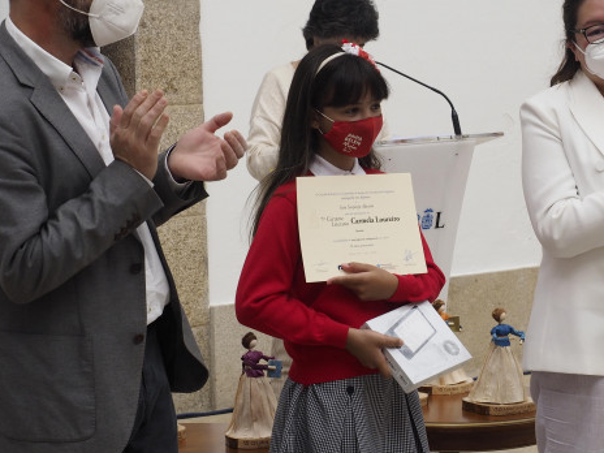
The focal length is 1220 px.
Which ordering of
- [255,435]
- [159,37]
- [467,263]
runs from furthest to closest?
[467,263], [159,37], [255,435]

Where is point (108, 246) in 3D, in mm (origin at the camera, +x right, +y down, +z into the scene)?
(-352, 37, 2237)

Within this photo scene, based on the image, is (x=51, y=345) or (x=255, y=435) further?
(x=255, y=435)

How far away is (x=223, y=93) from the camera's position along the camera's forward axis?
5544 mm

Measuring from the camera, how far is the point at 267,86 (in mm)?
4290

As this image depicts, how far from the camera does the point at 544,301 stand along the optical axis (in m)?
3.05

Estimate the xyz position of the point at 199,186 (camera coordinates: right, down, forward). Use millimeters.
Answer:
(-210, -82, 2512)

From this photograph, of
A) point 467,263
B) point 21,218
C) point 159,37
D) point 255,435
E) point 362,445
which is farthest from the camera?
point 467,263

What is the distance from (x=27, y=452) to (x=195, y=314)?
10.6 ft

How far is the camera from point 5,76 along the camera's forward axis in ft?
7.47

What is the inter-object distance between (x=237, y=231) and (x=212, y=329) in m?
0.47

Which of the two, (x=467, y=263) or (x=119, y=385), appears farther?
(x=467, y=263)

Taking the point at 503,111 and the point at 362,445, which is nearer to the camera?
the point at 362,445

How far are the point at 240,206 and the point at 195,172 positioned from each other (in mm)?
3236

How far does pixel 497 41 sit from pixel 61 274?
184 inches

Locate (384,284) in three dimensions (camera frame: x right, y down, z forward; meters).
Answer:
(0.19, 0.13, 2.76)

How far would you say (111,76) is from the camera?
264cm

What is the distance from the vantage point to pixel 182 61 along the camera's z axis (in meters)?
5.36

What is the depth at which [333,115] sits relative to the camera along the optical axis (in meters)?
2.85

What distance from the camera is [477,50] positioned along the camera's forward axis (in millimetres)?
6402

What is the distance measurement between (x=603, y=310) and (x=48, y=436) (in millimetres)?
1396

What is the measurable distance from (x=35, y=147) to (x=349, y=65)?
89 centimetres

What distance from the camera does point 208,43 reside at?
5.49 m
